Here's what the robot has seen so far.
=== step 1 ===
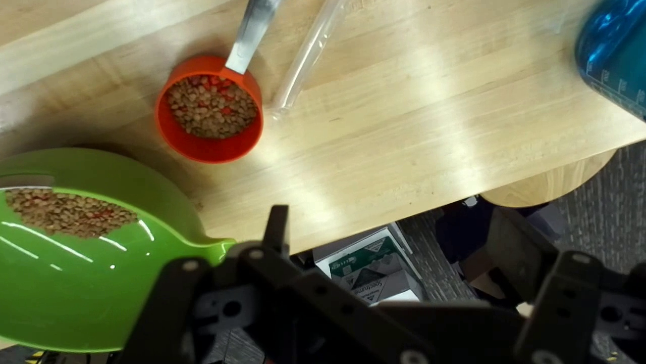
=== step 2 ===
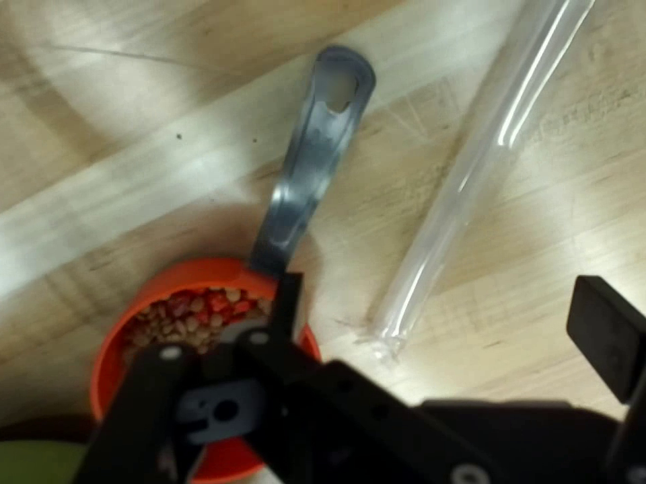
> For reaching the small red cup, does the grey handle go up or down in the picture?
Down
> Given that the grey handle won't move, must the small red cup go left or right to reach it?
Right
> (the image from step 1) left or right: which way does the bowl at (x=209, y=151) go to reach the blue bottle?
Right
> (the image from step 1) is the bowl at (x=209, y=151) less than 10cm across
Yes
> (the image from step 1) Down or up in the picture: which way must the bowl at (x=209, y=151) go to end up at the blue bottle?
Up
